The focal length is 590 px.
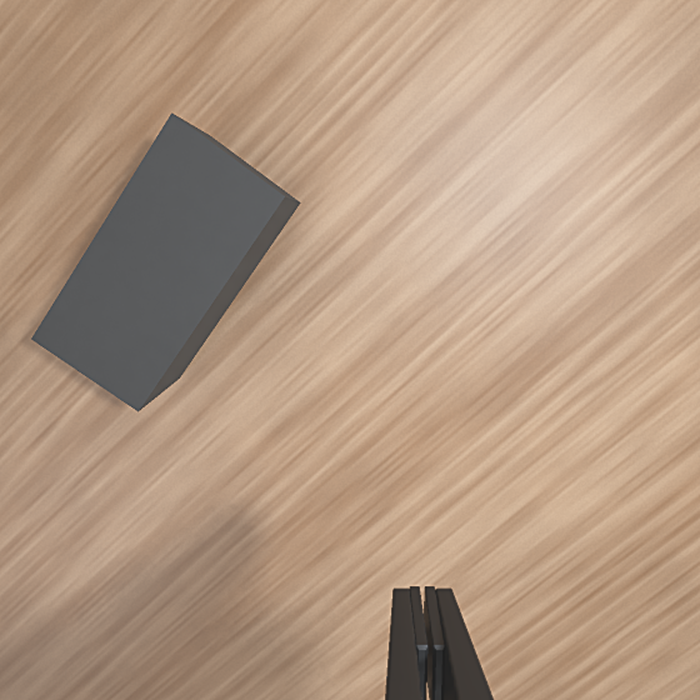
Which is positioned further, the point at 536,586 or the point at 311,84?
the point at 536,586

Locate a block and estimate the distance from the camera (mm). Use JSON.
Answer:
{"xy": [165, 265], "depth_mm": 186}

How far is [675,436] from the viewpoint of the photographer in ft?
0.786

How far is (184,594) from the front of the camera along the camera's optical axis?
26.0 centimetres

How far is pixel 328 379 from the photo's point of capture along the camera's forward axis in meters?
0.239

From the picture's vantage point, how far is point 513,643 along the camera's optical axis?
26.1 centimetres

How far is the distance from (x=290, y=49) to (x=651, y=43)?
129 millimetres

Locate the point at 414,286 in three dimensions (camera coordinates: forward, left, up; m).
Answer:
(0.230, -0.025, 0.025)

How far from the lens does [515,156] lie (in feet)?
0.720

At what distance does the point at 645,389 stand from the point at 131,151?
0.220m

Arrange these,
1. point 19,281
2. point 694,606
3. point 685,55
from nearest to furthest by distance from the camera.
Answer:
point 685,55, point 19,281, point 694,606

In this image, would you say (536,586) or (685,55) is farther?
(536,586)

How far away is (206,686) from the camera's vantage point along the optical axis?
269mm

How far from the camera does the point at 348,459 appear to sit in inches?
9.66

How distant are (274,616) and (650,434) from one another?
0.178 m

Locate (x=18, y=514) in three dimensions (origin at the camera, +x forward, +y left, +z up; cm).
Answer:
(25.4, 14.3, -7.1)

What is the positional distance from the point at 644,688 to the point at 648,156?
227 mm

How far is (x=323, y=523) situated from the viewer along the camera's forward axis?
251 millimetres
